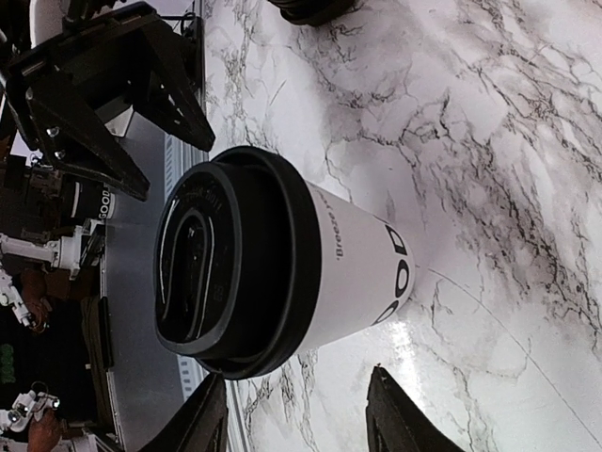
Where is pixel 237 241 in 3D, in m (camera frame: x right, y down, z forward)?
(-0.015, 0.005, 0.087)

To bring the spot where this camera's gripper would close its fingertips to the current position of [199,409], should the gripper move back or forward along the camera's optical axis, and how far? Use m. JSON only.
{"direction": "back", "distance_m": 0.023}

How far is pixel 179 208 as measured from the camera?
118 millimetres

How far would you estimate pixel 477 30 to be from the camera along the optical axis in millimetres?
159

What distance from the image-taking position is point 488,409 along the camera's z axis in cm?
13.0

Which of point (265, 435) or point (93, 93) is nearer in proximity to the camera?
point (93, 93)

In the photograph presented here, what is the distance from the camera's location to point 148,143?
55.7 centimetres

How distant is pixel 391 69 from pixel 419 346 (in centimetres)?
18.2

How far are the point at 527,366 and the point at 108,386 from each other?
2.592ft

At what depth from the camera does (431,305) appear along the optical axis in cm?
16.6

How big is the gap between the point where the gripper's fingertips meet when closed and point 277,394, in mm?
166

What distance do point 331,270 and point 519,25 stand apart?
0.620ft

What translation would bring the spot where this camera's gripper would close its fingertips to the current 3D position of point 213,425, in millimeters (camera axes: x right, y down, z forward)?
(-23, 3, -18)

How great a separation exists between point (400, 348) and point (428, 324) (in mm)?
23

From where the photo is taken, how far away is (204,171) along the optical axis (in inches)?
4.22

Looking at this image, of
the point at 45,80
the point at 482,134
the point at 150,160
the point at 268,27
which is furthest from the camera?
the point at 150,160

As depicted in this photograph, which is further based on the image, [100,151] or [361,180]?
[361,180]

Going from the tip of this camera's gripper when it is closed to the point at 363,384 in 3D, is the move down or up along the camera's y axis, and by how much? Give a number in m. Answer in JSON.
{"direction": "down", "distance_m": 0.050}

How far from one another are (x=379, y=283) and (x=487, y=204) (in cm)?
7.9

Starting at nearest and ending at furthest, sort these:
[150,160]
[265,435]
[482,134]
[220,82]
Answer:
[482,134], [265,435], [220,82], [150,160]

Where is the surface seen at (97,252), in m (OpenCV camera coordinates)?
(-0.540, 0.080, 0.781)

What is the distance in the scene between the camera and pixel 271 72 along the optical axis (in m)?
0.305

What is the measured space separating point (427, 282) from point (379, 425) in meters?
0.106

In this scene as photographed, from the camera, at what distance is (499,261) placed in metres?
0.143

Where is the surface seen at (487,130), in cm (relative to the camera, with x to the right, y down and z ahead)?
(10.9, -5.2, 15.4)

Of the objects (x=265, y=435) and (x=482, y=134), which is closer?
(x=482, y=134)

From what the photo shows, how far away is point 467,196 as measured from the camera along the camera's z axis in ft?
0.523
